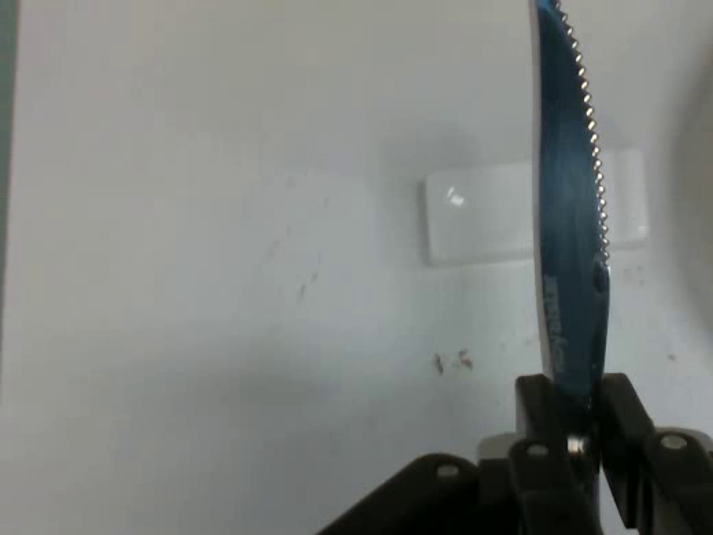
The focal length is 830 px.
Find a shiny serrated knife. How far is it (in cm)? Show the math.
Location: (571, 213)
Opposite edges: (537, 204), (604, 203)
Span in the image = √((604 - 537)² + (204 - 203)²) = 67 px
Actual span ≈ 1.4 cm
Depth = focal length × actual span / span in the image = 830 × 1.4 / 67 = 17.3 cm
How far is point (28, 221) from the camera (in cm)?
31.8
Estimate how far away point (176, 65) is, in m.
0.311
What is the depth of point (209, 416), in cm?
30.4
